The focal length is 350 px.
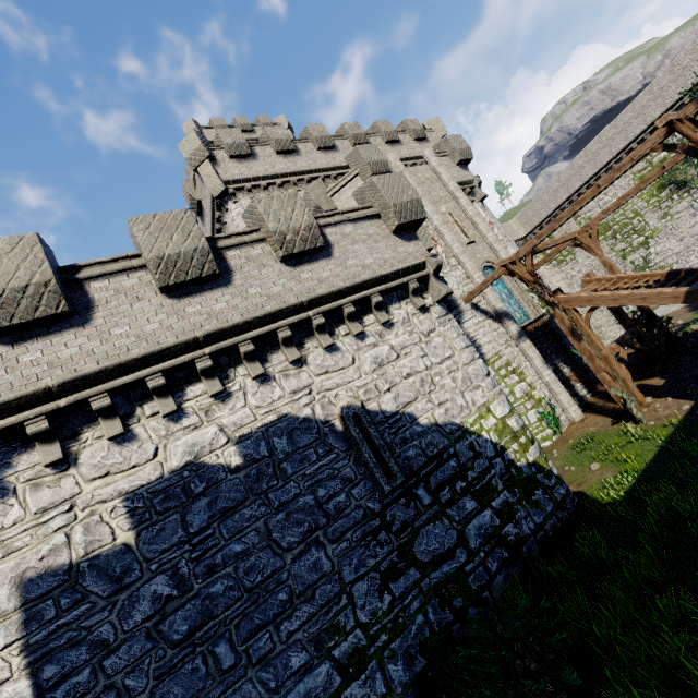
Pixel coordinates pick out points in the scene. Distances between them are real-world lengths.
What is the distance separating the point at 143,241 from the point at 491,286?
55.2 ft

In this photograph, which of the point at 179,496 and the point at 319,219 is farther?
the point at 319,219

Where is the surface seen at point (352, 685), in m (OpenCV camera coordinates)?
(0.07, 6.33, 6.56)

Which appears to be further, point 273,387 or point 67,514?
point 273,387

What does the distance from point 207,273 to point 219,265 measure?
60cm

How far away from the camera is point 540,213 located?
39281 mm

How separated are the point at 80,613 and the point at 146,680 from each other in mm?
1538

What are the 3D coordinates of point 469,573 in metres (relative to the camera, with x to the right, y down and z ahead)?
(2.81, 5.23, 8.14)

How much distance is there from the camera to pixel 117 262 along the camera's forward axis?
312 inches

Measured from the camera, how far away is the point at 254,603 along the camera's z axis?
6570 mm

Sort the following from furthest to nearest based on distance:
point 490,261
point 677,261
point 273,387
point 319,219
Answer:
1. point 677,261
2. point 490,261
3. point 319,219
4. point 273,387

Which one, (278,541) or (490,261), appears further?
(490,261)

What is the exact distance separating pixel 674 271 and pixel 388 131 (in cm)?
2046

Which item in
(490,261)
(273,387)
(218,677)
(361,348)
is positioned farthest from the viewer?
(490,261)

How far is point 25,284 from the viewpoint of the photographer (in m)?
6.56

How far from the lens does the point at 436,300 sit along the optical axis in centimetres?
1127

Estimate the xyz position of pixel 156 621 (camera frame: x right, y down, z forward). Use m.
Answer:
(-3.32, 4.69, 6.02)

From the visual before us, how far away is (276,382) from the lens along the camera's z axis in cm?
846

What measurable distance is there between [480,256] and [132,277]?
17.2 metres

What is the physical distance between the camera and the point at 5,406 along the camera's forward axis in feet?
20.1

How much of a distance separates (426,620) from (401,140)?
29.5 metres

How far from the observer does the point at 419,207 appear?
37.5 feet

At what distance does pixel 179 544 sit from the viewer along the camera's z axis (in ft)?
21.5
